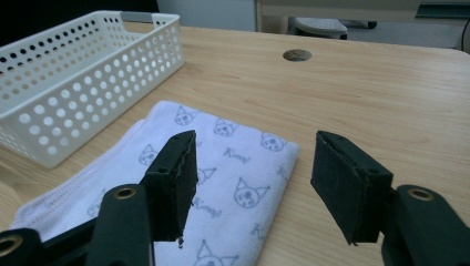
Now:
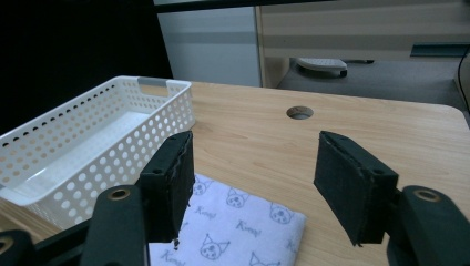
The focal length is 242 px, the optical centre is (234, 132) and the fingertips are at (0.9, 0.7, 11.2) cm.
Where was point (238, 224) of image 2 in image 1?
[226, 151]
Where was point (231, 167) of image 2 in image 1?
[220, 104]
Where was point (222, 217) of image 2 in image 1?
[208, 145]
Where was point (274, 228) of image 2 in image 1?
[265, 155]
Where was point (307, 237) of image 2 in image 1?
[299, 169]
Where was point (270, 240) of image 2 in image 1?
[260, 166]
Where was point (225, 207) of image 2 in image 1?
[212, 136]
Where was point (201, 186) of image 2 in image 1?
[186, 117]
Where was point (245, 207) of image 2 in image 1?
[234, 136]
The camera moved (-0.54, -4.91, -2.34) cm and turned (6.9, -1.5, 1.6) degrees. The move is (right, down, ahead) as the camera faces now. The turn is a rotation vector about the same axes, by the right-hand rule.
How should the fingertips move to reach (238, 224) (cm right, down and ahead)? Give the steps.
Match in image 1: (226, 151)
Lens distortion: small
Corrected for the turn = (226, 151) rotated by (-6.9, 1.5, -1.6) degrees = (233, 181)
Parallax in y = 181 - 224 = -43 px
Pixels from centre = 181 - 132 = 49 px
Depth = (focal length * move down - pixels from centre * move ahead) / parallax = (242 * (-4.91) - 49 * (-2.34)) / (-43) = (-1188.22 - (-114.66)) / (-43) = -1073.56 / (-43) = 25.0 cm
Right of the camera = (x - centre x) * depth / focal length = (238 - 234) * 25.0 / 242 = 0.4 cm
Down from the camera = (y - centre y) * depth / focal length = (224 - 132) * 25.0 / 242 = 9.5 cm
Offset = (right, down, depth) - fingertips = (0.4, 9.5, 25.0) - (0.9, 0.7, 11.2) = (-0.5, 8.8, 13.8) cm
Would the fingertips close on that exact spot? no
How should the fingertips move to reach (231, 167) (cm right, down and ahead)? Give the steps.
Match in image 1: (220, 104)
Lens distortion: small
Corrected for the turn = (220, 104) rotated by (-6.9, 1.5, -1.6) degrees = (226, 134)
Parallax in y = 134 - 167 = -33 px
Pixels from centre = 134 - 132 = 2 px
Depth = (focal length * move down - pixels from centre * move ahead) / parallax = (242 * (-4.91) - 2 * (-2.34)) / (-33) = (-1188.22 - (-4.68)) / (-33) = -1183.54 / (-33) = 35.9 cm
Right of the camera = (x - centre x) * depth / focal length = (231 - 234) * 35.9 / 242 = -0.4 cm
Down from the camera = (y - centre y) * depth / focal length = (167 - 132) * 35.9 / 242 = 5.2 cm
Offset = (right, down, depth) - fingertips = (-0.4, 5.2, 35.9) - (0.9, 0.7, 11.2) = (-1.3, 4.5, 24.7) cm
Would the fingertips close on that exact spot? no
